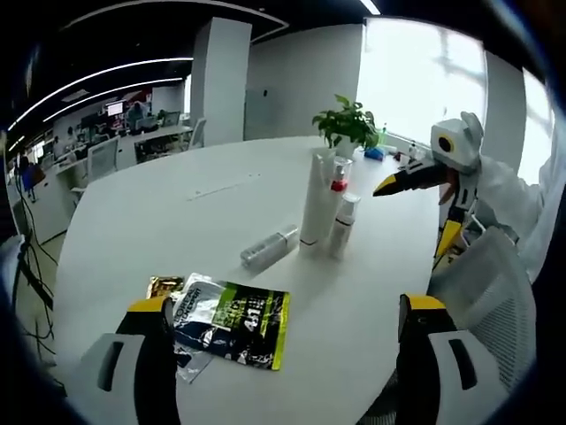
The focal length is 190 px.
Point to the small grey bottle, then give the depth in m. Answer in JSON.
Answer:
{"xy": [269, 247], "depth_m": 0.309}

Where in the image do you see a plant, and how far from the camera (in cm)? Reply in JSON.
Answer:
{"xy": [347, 124], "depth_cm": 87.8}

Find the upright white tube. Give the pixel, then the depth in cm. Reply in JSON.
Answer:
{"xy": [316, 199], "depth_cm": 26.7}

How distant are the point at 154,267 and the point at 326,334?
0.303 metres

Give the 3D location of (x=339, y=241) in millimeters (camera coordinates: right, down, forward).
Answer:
(88, 48, 302)

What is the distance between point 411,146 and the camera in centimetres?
125.7

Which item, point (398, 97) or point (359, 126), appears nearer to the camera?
point (359, 126)

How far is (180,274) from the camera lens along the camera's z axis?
10.40 inches

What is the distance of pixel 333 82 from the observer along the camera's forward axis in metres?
2.225

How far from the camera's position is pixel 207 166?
2.340 feet

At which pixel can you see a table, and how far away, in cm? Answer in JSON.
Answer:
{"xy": [177, 212], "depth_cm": 41.5}

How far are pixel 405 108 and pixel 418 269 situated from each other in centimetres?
241.4

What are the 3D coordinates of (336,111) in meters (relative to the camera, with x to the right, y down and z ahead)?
(0.735, -1.489, 2.394)

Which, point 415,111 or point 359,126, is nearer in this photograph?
point 359,126

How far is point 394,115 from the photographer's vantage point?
75.24 inches

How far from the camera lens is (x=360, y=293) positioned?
26.4 cm

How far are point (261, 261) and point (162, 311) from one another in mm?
230

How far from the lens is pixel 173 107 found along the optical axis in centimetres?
423.2

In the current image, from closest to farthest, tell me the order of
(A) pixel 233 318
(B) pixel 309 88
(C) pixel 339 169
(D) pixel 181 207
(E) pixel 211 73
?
(A) pixel 233 318, (C) pixel 339 169, (D) pixel 181 207, (E) pixel 211 73, (B) pixel 309 88

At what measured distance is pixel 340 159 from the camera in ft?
0.966

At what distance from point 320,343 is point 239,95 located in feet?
10.875
